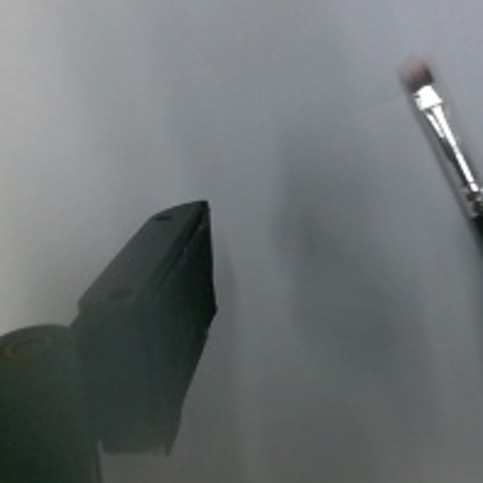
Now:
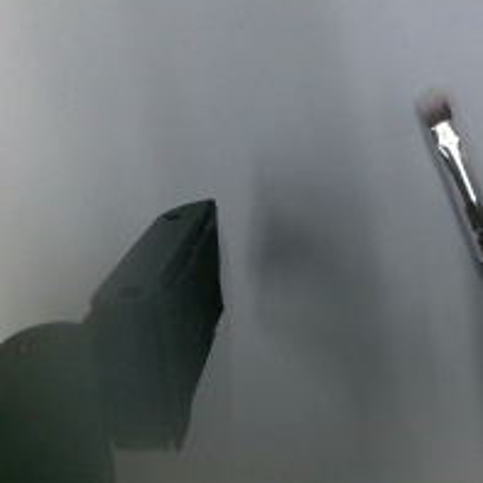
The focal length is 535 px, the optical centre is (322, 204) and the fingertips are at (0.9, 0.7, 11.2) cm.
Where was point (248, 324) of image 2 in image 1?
[259, 310]
